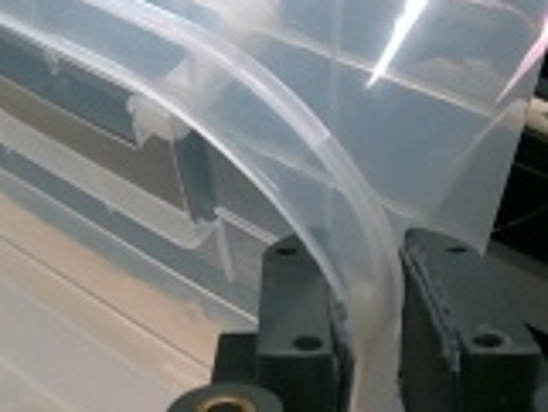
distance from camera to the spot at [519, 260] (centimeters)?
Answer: 163.3 centimeters.
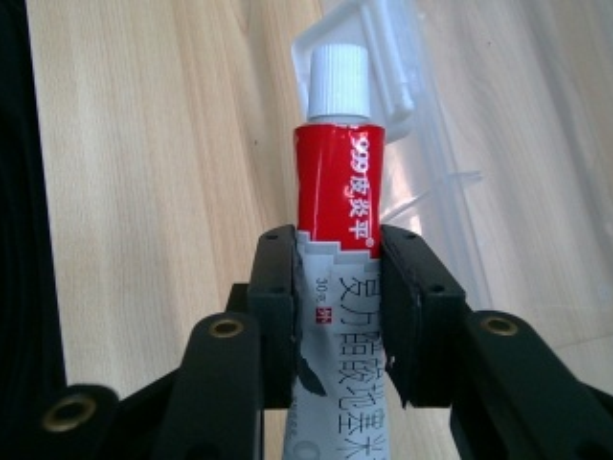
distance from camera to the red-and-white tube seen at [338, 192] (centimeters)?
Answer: 8.9 centimeters.
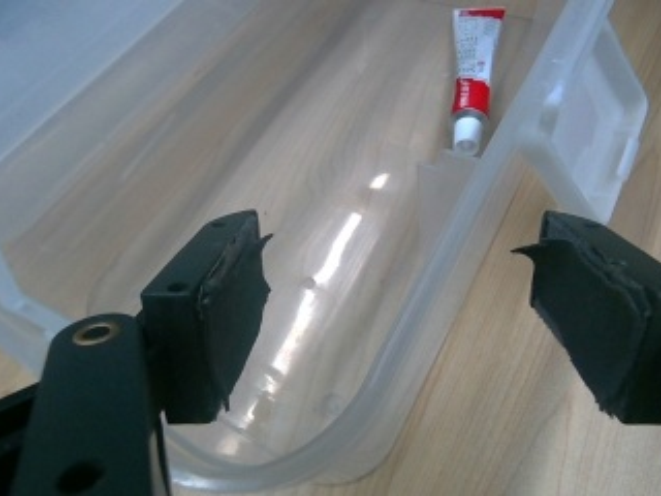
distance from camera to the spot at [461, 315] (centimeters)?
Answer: 19.8 centimeters.
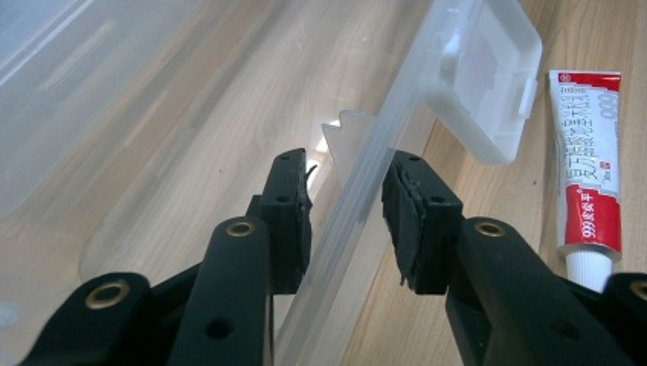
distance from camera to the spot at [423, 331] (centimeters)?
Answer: 14.9 centimeters.
